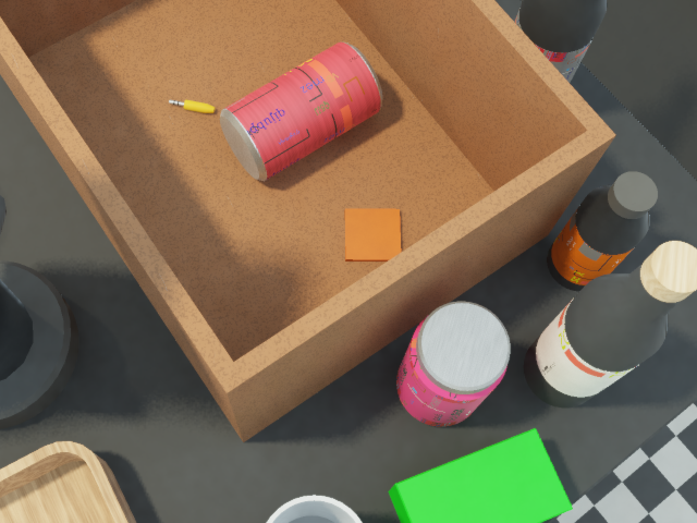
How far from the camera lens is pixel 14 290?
0.667 metres

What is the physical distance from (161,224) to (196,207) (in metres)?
0.032

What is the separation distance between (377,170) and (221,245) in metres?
0.146

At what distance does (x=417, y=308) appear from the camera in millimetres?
659

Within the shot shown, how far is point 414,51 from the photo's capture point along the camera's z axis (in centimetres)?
73.7

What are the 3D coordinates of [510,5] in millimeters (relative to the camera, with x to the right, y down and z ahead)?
(148, -235, 825)

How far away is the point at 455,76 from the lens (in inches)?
27.55

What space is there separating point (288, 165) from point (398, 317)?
6.51 inches

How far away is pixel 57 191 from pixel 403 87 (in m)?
0.308

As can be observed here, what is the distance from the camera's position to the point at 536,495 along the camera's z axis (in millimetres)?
619

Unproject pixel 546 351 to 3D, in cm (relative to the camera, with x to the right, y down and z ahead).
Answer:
(14.0, 6.4, 64.0)

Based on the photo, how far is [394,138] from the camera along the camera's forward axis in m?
0.767

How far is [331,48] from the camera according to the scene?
0.730 meters

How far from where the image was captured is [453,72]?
27.51 inches

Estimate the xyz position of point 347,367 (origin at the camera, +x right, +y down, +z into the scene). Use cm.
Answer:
(0.0, 8.1, 68.1)

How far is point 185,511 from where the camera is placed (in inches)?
25.63

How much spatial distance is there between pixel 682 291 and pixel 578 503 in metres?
0.924
